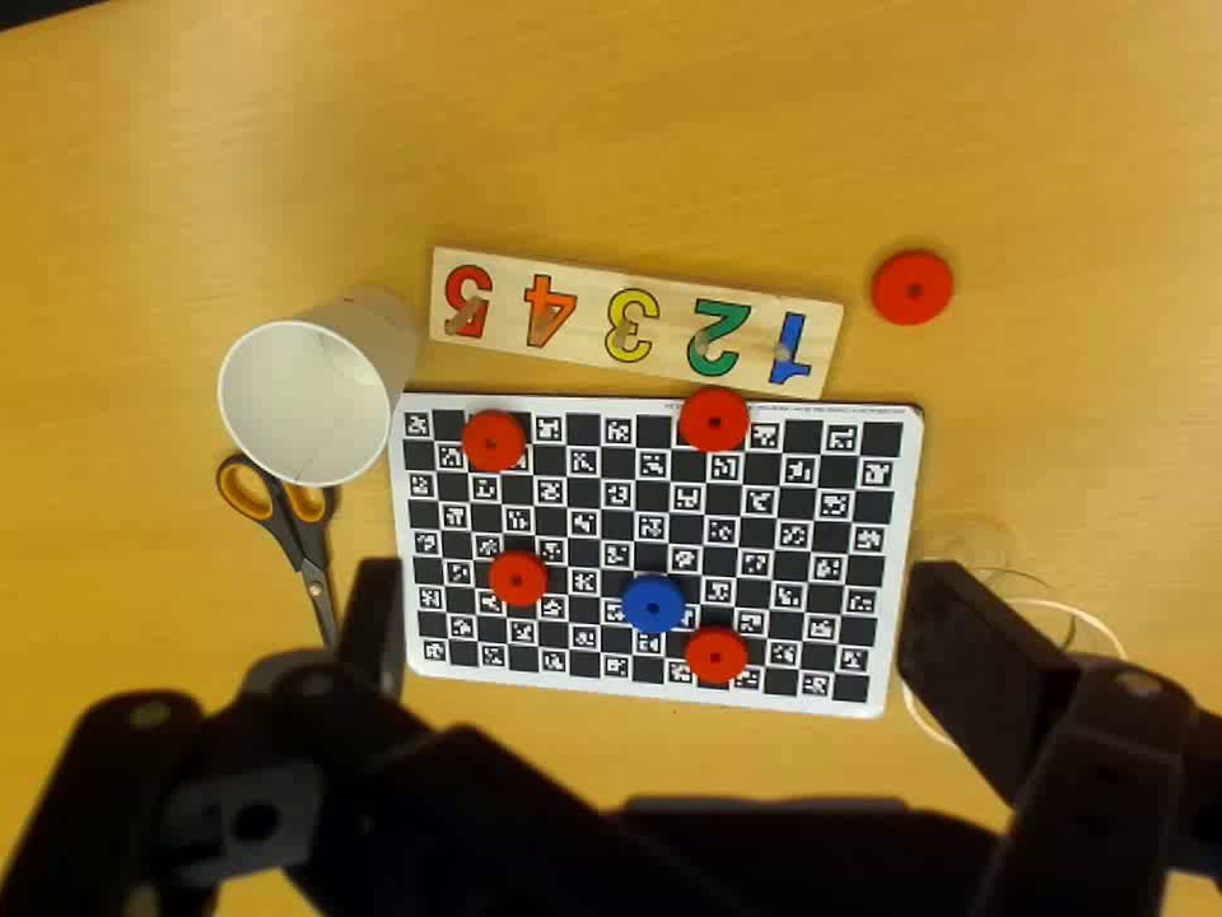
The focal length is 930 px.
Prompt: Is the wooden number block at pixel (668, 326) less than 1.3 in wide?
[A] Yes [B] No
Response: [B]

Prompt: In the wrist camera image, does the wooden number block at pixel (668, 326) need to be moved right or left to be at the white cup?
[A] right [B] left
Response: [B]

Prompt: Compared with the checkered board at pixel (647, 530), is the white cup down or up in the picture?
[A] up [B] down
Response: [A]

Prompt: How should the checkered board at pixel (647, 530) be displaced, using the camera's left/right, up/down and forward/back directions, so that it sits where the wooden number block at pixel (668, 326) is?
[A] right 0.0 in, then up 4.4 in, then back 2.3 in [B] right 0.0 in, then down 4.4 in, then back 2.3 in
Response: [A]

